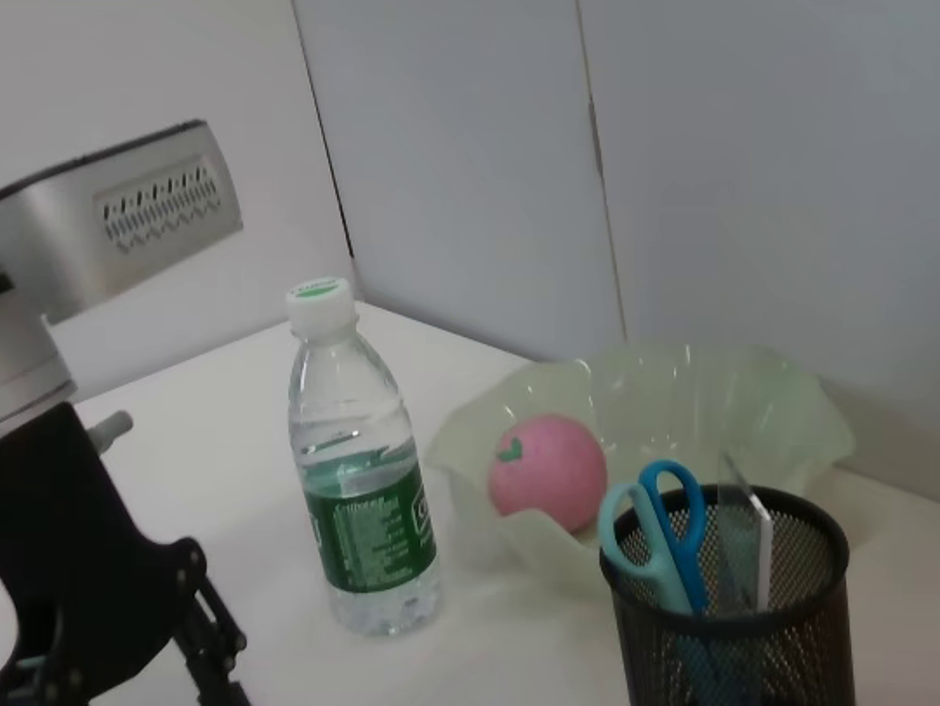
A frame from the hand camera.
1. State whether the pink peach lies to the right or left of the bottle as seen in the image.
right
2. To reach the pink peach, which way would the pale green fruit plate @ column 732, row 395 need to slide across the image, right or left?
left
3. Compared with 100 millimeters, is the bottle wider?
no
